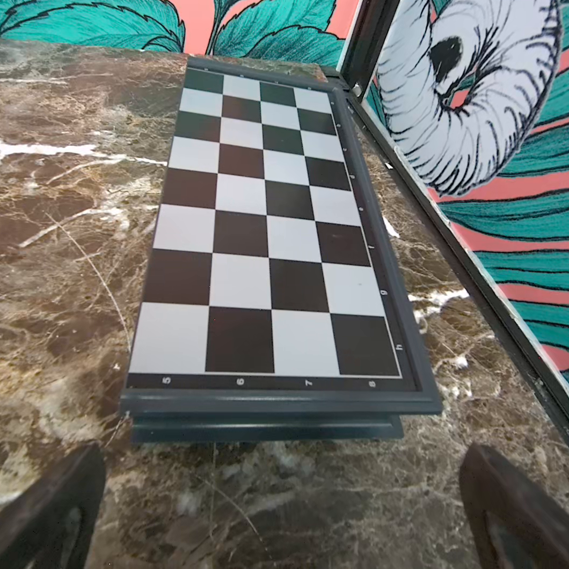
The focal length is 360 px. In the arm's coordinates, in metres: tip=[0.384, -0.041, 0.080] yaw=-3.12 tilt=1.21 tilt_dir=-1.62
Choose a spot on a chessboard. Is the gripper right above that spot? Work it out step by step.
Chessboard: at (271, 308)
Going straight down, the gripper lands at: (246, 514)
Error right in the image ~ 0.003 m
Error up in the image ~ 0.067 m
Image right, in the arm's axes = (cos(yaw), sin(yaw)) = (cos(-3.12), sin(-3.12)) = (-1.000, -0.022)
Image up, in the arm's axes = (-sin(yaw), cos(yaw)) = (0.022, -1.000)
Move = error right * image right + error up * image up = 0.003 * (-1.000, -0.022) + 0.067 * (0.022, -1.000) = (-0.002, -0.067) m
Goal = tip + move = (0.384, -0.041) + (-0.002, -0.067) = (0.382, -0.108) m
Length of the move = sqrt((-0.002)**2 + (-0.067)**2) = 0.067 m
Lined up (within 0.02 m)? 0.067 >= 0.02, so no
